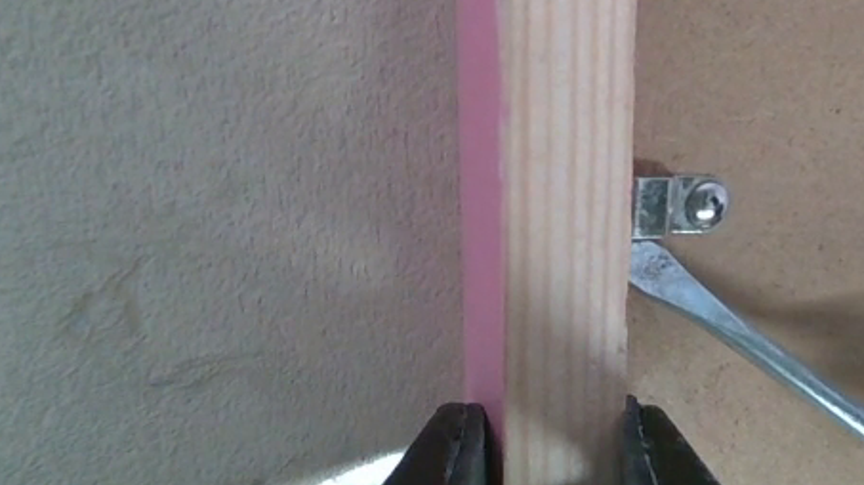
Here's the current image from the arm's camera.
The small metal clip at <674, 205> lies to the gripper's right.
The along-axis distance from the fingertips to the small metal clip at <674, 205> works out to 1.7 cm.
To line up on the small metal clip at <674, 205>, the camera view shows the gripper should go up.
